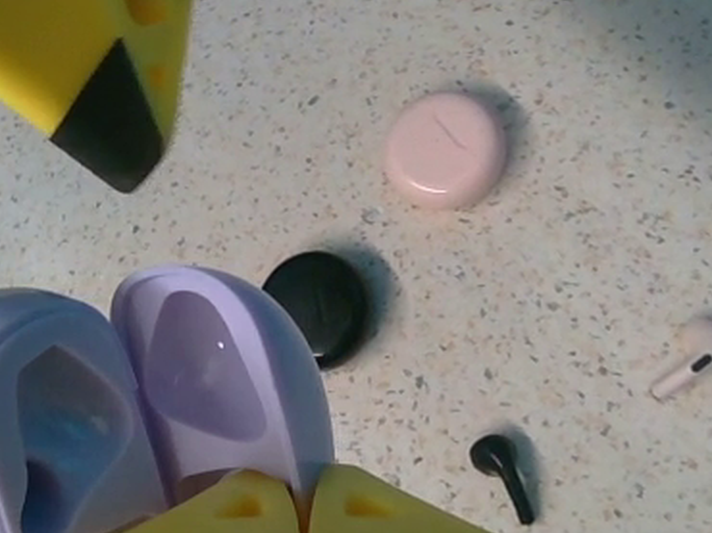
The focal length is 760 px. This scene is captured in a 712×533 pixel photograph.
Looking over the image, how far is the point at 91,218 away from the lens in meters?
0.367

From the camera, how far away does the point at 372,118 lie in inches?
13.13

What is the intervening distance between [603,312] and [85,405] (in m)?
0.238

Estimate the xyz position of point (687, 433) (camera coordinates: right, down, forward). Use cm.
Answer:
(11.3, 5.7, 26.9)

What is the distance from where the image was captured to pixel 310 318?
299 millimetres

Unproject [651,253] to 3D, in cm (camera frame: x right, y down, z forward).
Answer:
(10.8, -0.5, 28.7)

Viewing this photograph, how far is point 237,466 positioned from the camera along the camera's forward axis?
8.6cm

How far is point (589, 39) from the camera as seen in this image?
0.312m

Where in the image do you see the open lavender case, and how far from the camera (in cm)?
[43, 435], 7.8 cm

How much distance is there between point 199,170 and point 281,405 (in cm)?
28.9

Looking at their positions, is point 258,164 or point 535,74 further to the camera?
point 258,164

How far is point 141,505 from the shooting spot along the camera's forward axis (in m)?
0.086

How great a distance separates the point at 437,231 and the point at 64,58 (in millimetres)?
207

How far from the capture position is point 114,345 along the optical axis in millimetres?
82

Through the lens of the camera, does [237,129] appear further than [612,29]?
Yes

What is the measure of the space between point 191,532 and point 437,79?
28.1 centimetres

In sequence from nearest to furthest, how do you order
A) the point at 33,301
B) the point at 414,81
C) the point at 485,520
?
the point at 33,301 < the point at 485,520 < the point at 414,81

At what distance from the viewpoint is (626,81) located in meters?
0.304
